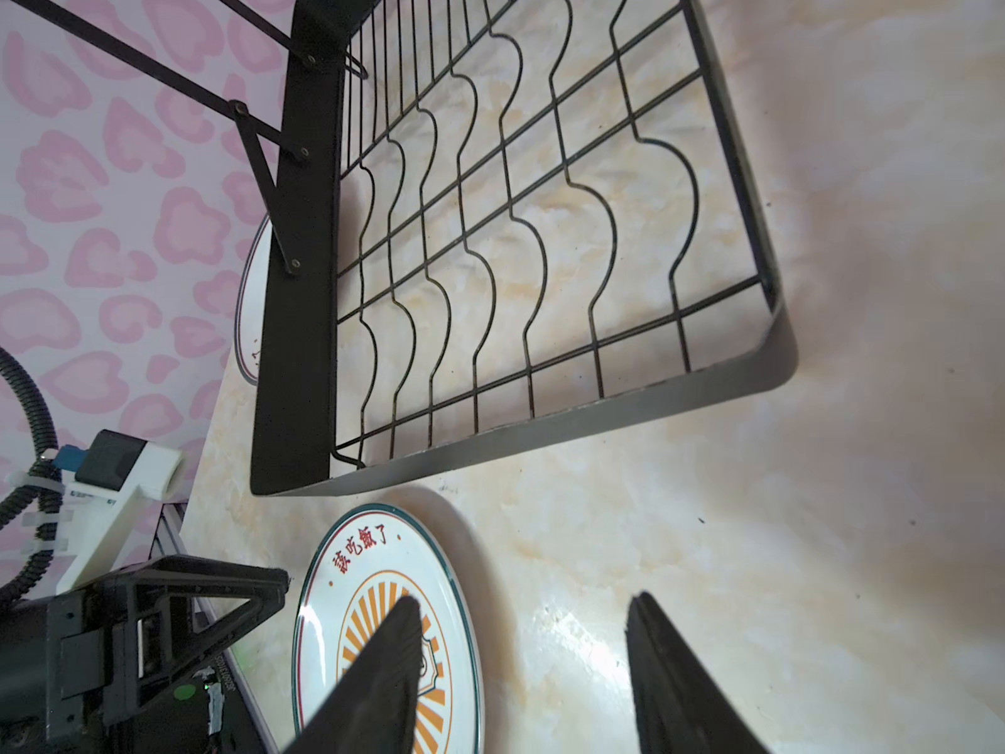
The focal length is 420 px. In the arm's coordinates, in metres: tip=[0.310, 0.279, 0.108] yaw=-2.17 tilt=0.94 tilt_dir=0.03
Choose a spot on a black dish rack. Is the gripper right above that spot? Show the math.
Black dish rack: pixel (331, 137)
Where the gripper would land: (673, 565)
Gap right in the picture: about -0.251 m
Gap up in the picture: about 0.301 m
Picture right, in the arm's axes = (cos(yaw), sin(yaw)) = (cos(-2.17), sin(-2.17)) = (-0.564, -0.826)
Picture up, in the arm's axes = (-sin(yaw), cos(yaw)) = (0.826, -0.564)
Move = gap right * picture right + gap up * picture up = -0.251 * (-0.564, -0.826) + 0.301 * (0.826, -0.564) = (0.390, 0.038) m
New position = tip + move = (0.310, 0.279) + (0.390, 0.038) = (0.700, 0.317) m
Length of the move = sqrt(0.390^2 + 0.038^2) = 0.392 m
Lined up (within 0.02 m)? 0.392 >= 0.02, so no
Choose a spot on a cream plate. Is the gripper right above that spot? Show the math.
Cream plate: pixel (378, 558)
Where the gripper would land: (673, 565)
Gap right in the picture: about -0.199 m
Gap up in the picture: about -0.016 m
Picture right, in the arm's axes = (cos(yaw), sin(yaw)) = (cos(-2.17), sin(-2.17)) = (-0.564, -0.826)
Picture up, in the arm's axes = (-sin(yaw), cos(yaw)) = (0.826, -0.564)
Move = gap right * picture right + gap up * picture up = -0.199 * (-0.564, -0.826) + (-0.016) * (0.826, -0.564) = (0.099, 0.173) m
New position = tip + move = (0.310, 0.279) + (0.099, 0.173) = (0.409, 0.452) m
Length of the move = sqrt(0.099^2 + 0.173^2) = 0.199 m
Lined up (within 0.02 m)? 0.199 >= 0.02, so no
